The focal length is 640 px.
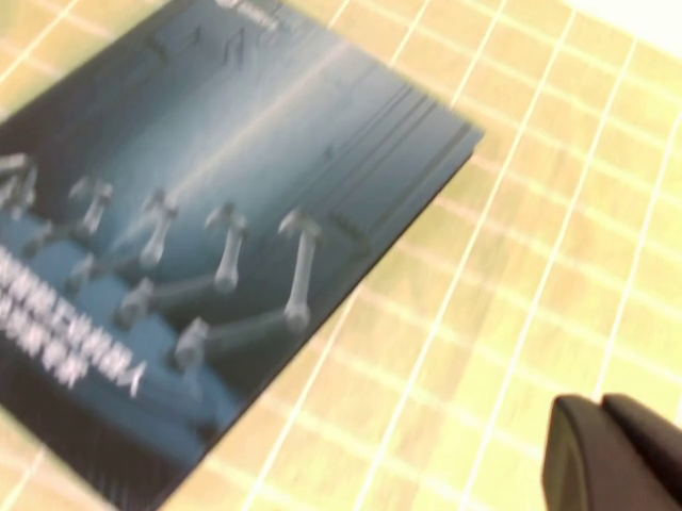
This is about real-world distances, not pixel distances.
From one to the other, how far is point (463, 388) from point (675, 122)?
0.26 metres

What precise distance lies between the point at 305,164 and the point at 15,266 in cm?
16.5

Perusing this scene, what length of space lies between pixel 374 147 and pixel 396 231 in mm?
58

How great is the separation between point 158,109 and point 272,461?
8.40 inches

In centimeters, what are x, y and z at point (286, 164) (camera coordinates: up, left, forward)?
(6.4, 2.9, 37.6)

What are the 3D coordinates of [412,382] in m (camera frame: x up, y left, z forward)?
(-0.059, -0.042, 0.343)

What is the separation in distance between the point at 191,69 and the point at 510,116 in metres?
0.21

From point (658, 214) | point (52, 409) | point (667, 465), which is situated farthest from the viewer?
point (658, 214)

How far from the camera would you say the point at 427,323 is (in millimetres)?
359

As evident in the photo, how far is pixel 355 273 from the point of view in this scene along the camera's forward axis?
1.163 ft

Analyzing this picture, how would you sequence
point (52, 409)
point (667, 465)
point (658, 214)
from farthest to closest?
point (658, 214)
point (52, 409)
point (667, 465)

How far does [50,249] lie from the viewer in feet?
1.09

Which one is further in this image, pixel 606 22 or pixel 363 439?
pixel 606 22

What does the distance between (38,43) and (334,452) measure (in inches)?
11.66

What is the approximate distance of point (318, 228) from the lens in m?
0.36

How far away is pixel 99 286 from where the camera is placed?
0.33m

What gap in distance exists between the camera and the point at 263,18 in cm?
42.0

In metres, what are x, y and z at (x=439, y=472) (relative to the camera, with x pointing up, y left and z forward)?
(-0.101, -0.053, 0.326)

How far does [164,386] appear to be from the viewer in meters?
0.31

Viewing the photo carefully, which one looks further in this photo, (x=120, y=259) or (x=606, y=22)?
(x=606, y=22)

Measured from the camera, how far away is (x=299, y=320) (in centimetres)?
33.7

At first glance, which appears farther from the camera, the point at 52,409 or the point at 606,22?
the point at 606,22

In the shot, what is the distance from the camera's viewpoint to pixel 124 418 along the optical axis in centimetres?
30.4
